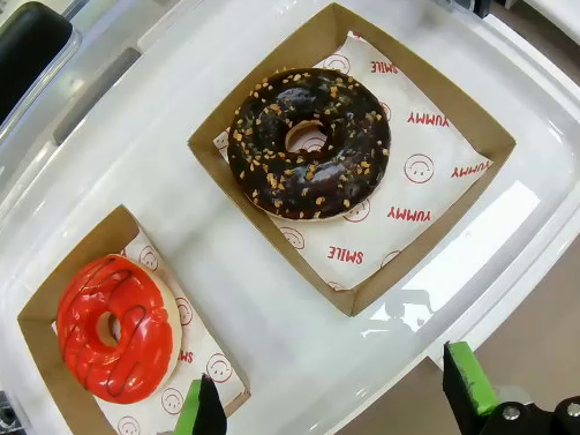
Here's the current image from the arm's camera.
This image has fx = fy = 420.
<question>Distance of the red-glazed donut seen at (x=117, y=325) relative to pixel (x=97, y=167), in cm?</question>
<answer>11.9</answer>
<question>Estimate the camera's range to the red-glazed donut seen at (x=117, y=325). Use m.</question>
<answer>0.248</answer>
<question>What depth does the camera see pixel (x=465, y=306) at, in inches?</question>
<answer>8.3</answer>
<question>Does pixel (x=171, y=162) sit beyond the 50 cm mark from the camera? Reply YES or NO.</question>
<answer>NO</answer>
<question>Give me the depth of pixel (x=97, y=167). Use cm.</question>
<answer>28.9</answer>
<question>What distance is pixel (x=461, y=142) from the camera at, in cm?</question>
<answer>23.6</answer>
